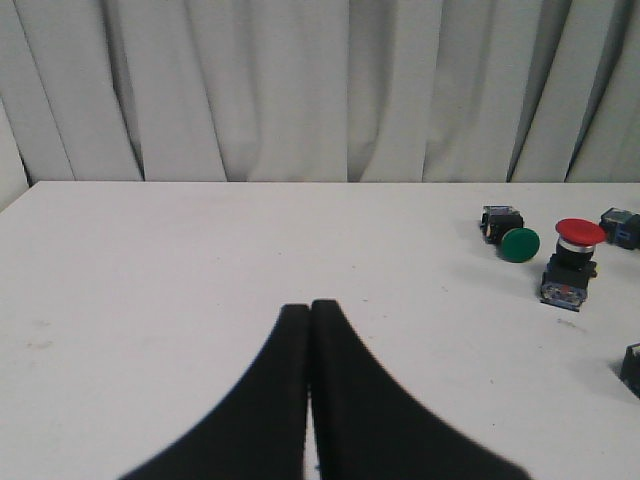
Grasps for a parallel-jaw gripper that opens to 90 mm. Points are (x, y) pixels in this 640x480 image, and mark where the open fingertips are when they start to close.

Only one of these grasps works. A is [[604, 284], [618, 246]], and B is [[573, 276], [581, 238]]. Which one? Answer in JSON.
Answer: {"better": "B", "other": "slips"}

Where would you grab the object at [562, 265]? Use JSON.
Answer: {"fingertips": [[537, 248], [611, 265]]}

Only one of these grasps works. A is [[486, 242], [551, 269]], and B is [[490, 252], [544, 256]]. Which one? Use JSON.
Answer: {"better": "B", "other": "blocked"}

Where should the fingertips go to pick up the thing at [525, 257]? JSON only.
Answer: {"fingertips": [[481, 251], [554, 259]]}

